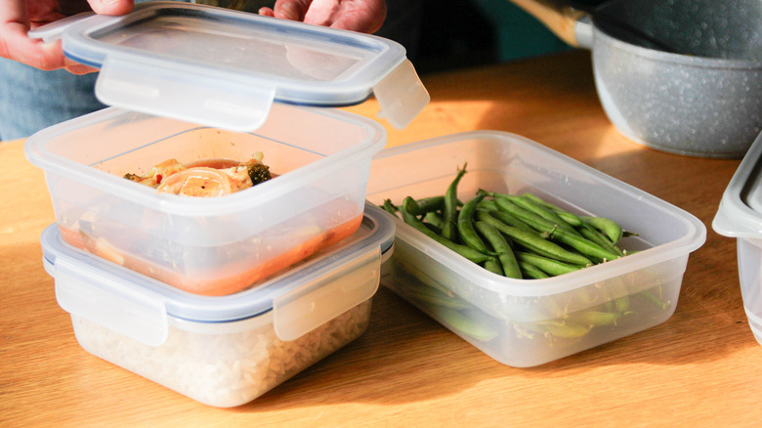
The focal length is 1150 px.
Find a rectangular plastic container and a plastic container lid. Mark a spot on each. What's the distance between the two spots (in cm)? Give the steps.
Rectangular plastic container: at (207, 224), depth ≈ 54.4 cm
Plastic container lid: at (275, 294), depth ≈ 56.1 cm
Gap across the image ≈ 4.6 cm
Depth gap = 56.1 - 54.4 = 1.7 cm
Distance = √(gap across the image² + depth gap²) = √(4.6² + 1.7²) = 4.9 cm
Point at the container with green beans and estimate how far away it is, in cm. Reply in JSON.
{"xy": [529, 245], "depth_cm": 68.0}
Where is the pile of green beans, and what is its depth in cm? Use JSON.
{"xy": [512, 232], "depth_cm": 68.9}
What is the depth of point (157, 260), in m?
0.57
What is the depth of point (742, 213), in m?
0.60
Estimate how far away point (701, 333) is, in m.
0.65
